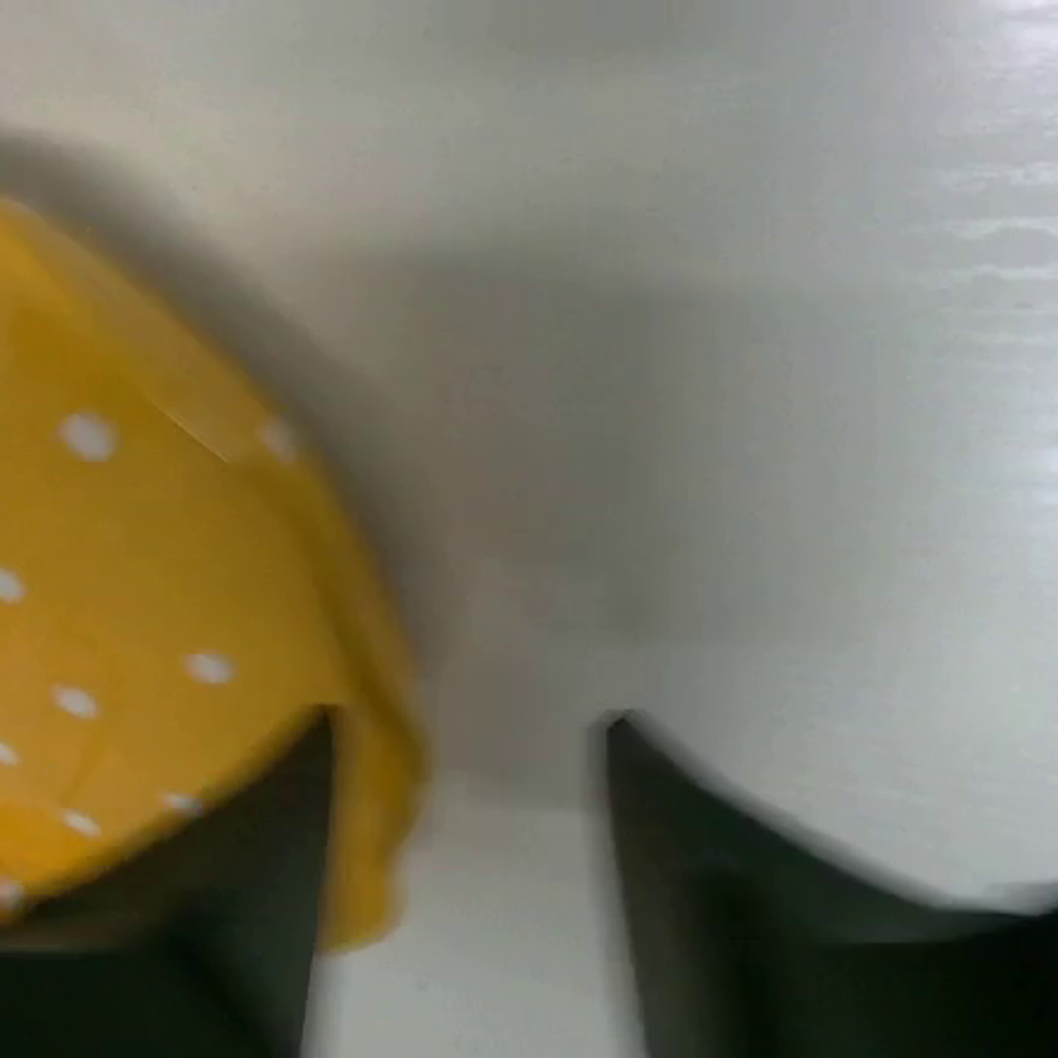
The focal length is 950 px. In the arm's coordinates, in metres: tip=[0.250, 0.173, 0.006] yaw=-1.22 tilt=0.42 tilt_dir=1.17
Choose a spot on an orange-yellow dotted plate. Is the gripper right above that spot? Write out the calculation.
Orange-yellow dotted plate: pixel (34, 578)
Where the gripper would land: (511, 646)
Offset right in the picture ~ -0.090 m
Offset up in the picture ~ 0.003 m
Picture right, in the arm's axes = (cos(yaw), sin(yaw)) = (cos(-1.22), sin(-1.22)) = (0.344, -0.939)
Picture up, in the arm's axes = (-sin(yaw), cos(yaw)) = (0.939, 0.344)
Move = offset right * picture right + offset up * picture up = -0.090 * (0.344, -0.939) + 0.003 * (0.939, 0.344) = (-0.028, 0.086) m
Target = tip + move = (0.250, 0.173) + (-0.028, 0.086) = (0.222, 0.259) m
Length of the move = sqrt((-0.028)**2 + 0.086**2) = 0.090 m
Lined up (within 0.02 m)? 0.090 >= 0.02, so no
